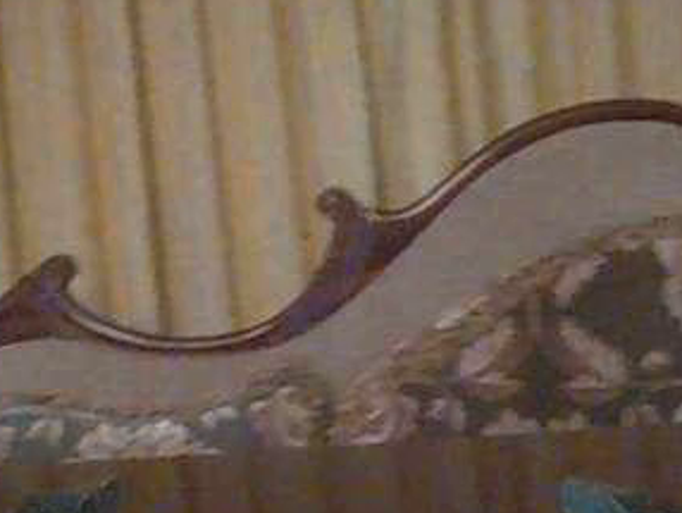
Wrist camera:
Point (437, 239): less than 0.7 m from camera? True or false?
false

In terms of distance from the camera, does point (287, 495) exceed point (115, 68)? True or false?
false

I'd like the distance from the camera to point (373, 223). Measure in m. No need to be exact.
1.8

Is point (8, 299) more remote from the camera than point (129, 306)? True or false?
false

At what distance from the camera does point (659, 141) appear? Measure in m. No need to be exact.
1.7

